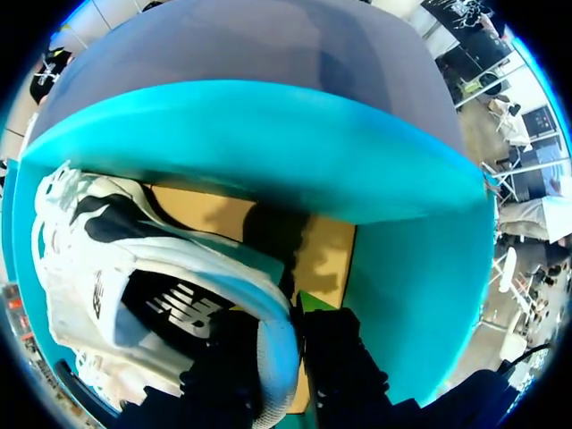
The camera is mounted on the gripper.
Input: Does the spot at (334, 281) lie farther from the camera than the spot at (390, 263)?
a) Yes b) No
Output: a
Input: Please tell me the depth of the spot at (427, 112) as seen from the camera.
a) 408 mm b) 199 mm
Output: b
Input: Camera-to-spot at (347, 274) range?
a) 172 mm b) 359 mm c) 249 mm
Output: a
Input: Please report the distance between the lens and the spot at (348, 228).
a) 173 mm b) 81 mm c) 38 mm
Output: a
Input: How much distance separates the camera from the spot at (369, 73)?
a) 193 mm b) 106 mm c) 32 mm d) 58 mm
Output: a
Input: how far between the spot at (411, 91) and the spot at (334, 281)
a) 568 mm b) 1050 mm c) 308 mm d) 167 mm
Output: c
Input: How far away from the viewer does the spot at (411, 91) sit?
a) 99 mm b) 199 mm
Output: b
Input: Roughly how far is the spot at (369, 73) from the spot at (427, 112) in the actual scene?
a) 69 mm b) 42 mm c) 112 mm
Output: c
